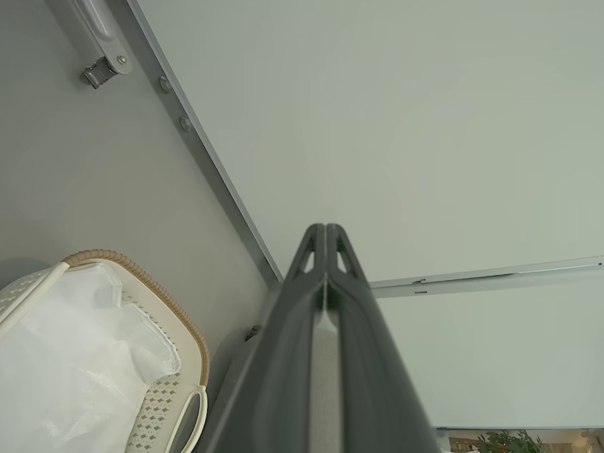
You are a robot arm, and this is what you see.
> Tell me how far it is between the surface at (274,175) and the basket at (164,402).
Approximately 20.0 inches.
> Is it the surface at (138,196) or the basket at (164,402) that's closer to the camera?
The closer one is the basket at (164,402).
> how far is the surface at (536,95) from the surface at (488,68) in real life
Around 4.1 inches, point to point.
> what depth is the surface at (350,144) at
Close to 26.3 inches.
> Estimate the distance between the camera and the surface at (514,163).
It's about 24.1 inches away.
> In the actual world, the surface at (138,196) is how far from the surface at (353,104)?
Somewhere around 18.9 inches.
> depth of the surface at (488,68)
21.0 inches or so.
